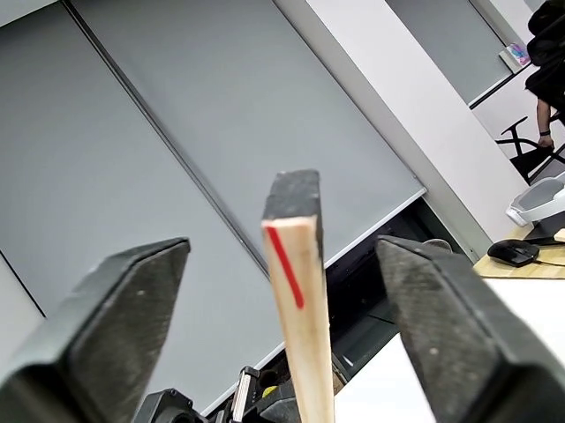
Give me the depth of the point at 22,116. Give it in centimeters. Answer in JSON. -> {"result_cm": 124.7}
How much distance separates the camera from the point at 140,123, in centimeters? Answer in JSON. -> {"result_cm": 135.0}
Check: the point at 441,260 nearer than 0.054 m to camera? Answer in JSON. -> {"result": false}
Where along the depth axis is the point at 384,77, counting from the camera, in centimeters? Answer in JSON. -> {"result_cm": 145.5}
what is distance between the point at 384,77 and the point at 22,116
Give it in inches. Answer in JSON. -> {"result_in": 71.6}
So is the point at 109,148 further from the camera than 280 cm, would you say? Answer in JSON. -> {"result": false}
